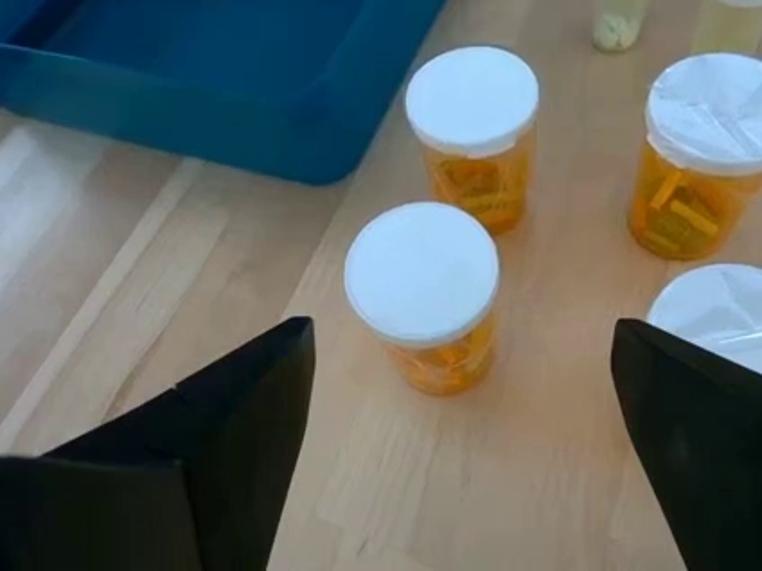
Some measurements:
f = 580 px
Prompt: Relative to where the white cap at <728, 307> is, is the dark blue tray at <212, 42> farther from the lens or closer to it? Format: JSON
Response: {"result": "farther"}

Prompt: Horizontal position check: is the white cap at <728, 307> right or left of the dark blue tray at <212, 42> in the image? Format: JSON
Response: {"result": "right"}

Prompt: Down or up — which way should the gripper shift in the frame to retreat from the dark blue tray at <212, 42>? Format: JSON
Response: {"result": "down"}

Prompt: From what you can see on screen, is the white cap at <728, 307> up or down from the dark blue tray at <212, 42>? Format: JSON
Response: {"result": "down"}

